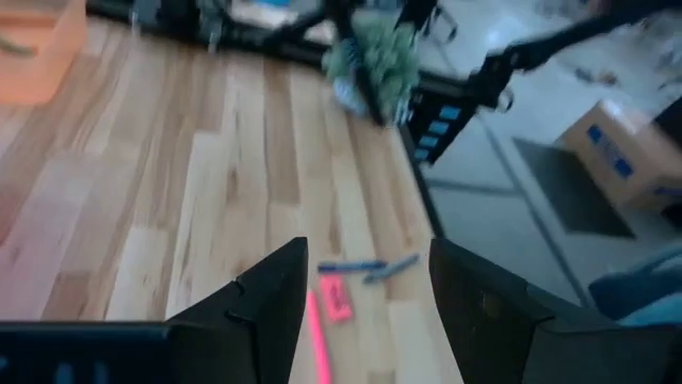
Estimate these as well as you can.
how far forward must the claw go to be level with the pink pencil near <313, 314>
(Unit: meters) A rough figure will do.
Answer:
It's 0.19 m.
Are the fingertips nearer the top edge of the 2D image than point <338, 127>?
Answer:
No.
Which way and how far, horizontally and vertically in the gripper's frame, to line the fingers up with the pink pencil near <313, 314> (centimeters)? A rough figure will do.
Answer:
It's 4 cm to the left and 18 cm down.
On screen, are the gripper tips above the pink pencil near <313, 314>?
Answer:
Yes.
